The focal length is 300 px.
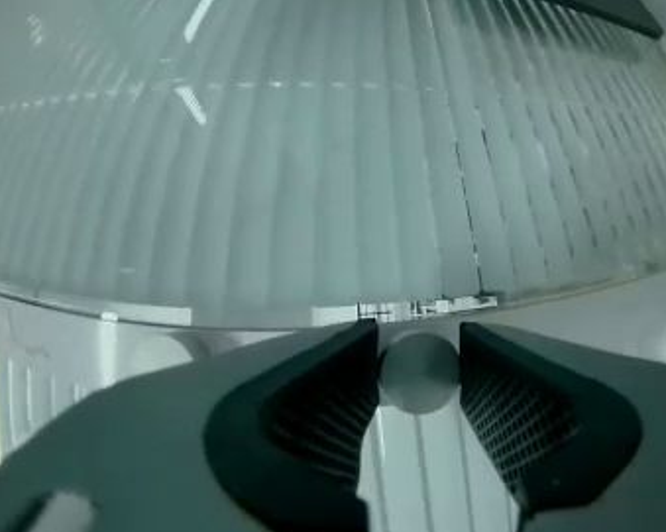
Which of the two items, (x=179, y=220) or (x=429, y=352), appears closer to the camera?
(x=429, y=352)

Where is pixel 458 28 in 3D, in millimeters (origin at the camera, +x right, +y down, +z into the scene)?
(89, -182, 165)

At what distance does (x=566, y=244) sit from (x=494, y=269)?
0.158ft

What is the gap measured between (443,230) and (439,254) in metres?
0.01

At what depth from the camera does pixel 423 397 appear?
10.7cm

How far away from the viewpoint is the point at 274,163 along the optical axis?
6.09 inches

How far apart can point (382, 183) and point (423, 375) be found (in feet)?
0.30

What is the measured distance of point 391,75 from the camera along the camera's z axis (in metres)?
0.16

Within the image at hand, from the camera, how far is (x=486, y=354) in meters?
0.08

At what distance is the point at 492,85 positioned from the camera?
0.503 ft

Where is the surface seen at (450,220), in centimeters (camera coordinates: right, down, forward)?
(5.8, -2.1, 14.0)

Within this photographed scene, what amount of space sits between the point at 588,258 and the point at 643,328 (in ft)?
0.16

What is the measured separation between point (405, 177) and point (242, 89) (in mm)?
117

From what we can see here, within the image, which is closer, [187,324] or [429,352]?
[429,352]

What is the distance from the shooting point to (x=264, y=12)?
0.18 meters

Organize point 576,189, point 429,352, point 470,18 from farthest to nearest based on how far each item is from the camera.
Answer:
point 470,18, point 576,189, point 429,352

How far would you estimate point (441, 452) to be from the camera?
11.4 centimetres

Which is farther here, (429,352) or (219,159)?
(219,159)

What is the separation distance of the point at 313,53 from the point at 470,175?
0.439ft

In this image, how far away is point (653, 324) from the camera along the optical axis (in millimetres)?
103

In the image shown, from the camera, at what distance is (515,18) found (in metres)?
0.16

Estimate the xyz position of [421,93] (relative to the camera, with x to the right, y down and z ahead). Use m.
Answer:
(0.051, -0.107, 0.157)

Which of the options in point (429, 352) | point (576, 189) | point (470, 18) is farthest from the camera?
point (470, 18)
